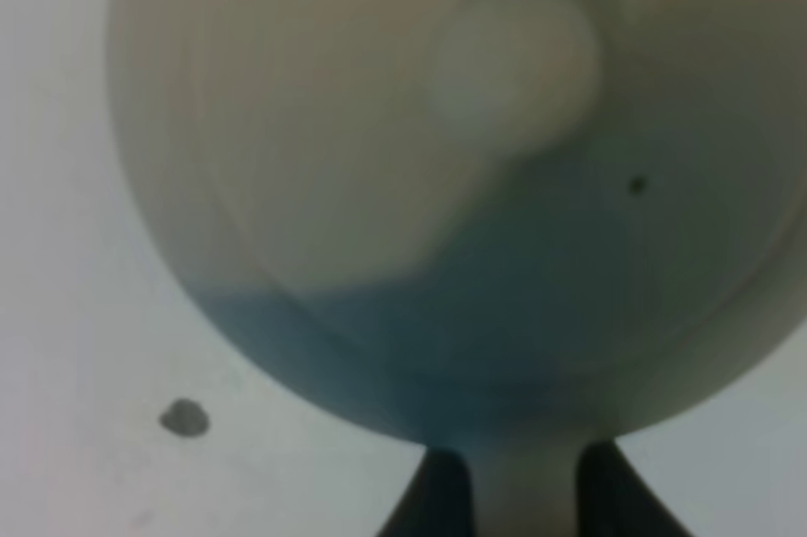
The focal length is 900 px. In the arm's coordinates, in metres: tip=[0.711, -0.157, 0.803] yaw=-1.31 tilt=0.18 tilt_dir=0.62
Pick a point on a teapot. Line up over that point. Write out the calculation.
Teapot: pixel (504, 145)
Where the gripper would land: (497, 362)
Gap right in the picture ≈ 0.000 m
Gap up in the picture ≈ 0.038 m
Picture right, in the arm's axes = (cos(yaw), sin(yaw)) = (cos(-1.31), sin(-1.31)) = (0.258, -0.966)
Picture up, in the arm's axes = (-sin(yaw), cos(yaw)) = (0.966, 0.258)
Move = gap right × picture right + gap up × picture up = 0.000 × (0.258, -0.966) + 0.038 × (0.966, 0.258) = (0.037, 0.010) m
New position = tip + move = (0.711, -0.157) + (0.037, 0.010) = (0.748, -0.147) m
Distance to move = √(0.037² + 0.010²) = 0.038 m
Already lined up (within 0.02 m)? 0.038 ≥ 0.02, so no
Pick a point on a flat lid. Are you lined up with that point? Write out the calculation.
Flat lid: pixel (326, 55)
Where the gripper would land: (497, 362)
Gap right in the picture ≈ -0.028 m
Gap up in the picture ≈ 0.052 m
Picture right, in the arm's axes = (cos(yaw), sin(yaw)) = (cos(-1.31), sin(-1.31)) = (0.258, -0.966)
Picture up, in the arm's axes = (-sin(yaw), cos(yaw)) = (0.966, 0.258)
Move = gap right × picture right + gap up × picture up = -0.028 × (0.258, -0.966) + 0.052 × (0.966, 0.258) = (0.043, 0.040) m
New position = tip + move = (0.711, -0.157) + (0.043, 0.040) = (0.754, -0.117) m
Distance to move = √(0.043² + 0.040²) = 0.059 m
Lined up (within 0.02 m)? 0.059 ≥ 0.02, so no
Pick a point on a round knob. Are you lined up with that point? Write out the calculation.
Round knob: pixel (516, 70)
Where the gripper would land: (497, 362)
Gap right in the picture ≈ 0.002 m
Gap up in the picture ≈ 0.050 m
Picture right, in the arm's axes = (cos(yaw), sin(yaw)) = (cos(-1.31), sin(-1.31)) = (0.258, -0.966)
Picture up, in the arm's axes = (-sin(yaw), cos(yaw)) = (0.966, 0.258)
Move = gap right × picture right + gap up × picture up = 0.002 × (0.258, -0.966) + 0.050 × (0.966, 0.258) = (0.049, 0.011) m
New position = tip + move = (0.711, -0.157) + (0.049, 0.011) = (0.760, -0.146) m
Distance to move = √(0.049² + 0.011²) = 0.050 m
Lined up (within 0.02 m)? 0.050 ≥ 0.02, so no
